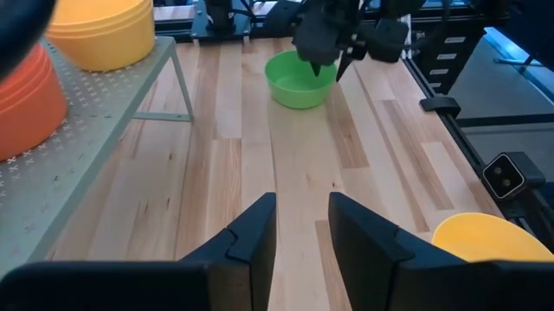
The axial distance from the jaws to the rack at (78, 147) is 12.7 cm.
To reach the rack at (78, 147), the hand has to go left.
